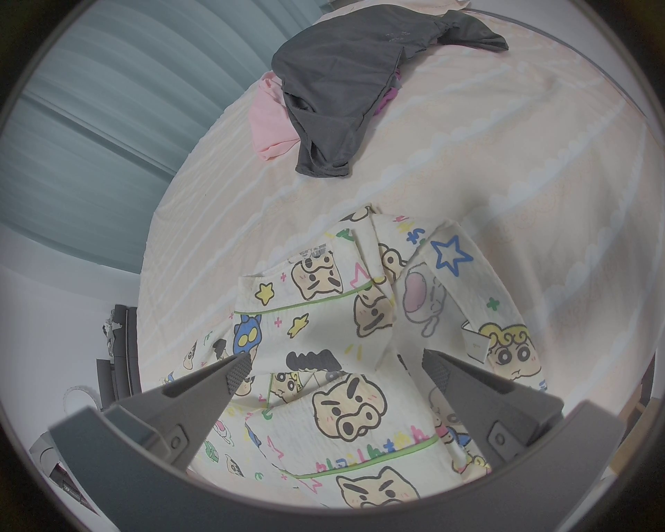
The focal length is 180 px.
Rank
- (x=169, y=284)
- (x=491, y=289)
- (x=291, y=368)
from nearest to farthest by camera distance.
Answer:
(x=491, y=289) → (x=291, y=368) → (x=169, y=284)

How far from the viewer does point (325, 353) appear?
115 millimetres

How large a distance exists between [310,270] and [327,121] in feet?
0.507

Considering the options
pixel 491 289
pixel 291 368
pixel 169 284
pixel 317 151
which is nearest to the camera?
pixel 491 289

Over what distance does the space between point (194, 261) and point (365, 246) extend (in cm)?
33.7

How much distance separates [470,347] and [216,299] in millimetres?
285

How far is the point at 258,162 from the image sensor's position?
26.9 centimetres

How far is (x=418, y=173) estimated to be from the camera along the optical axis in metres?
0.136

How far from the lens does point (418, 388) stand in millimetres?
99

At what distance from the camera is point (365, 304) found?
120 millimetres

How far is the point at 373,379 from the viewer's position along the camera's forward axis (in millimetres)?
99

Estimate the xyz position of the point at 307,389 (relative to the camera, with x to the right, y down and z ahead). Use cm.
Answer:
(-2.0, 10.4, 13.5)

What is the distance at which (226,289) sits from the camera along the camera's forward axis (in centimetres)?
22.1

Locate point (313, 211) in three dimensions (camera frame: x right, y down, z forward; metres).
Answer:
(-0.018, -0.057, 0.180)

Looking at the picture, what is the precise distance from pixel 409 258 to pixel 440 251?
0.072 ft

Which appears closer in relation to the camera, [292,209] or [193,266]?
[292,209]

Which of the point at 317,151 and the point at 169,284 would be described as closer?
the point at 317,151

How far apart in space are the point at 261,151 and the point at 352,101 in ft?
0.538

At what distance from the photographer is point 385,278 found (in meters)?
0.120

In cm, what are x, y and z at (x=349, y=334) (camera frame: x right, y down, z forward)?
(1.2, 4.5, 11.5)

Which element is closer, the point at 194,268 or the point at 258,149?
the point at 258,149

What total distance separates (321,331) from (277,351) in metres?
0.044

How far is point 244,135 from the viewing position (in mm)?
356
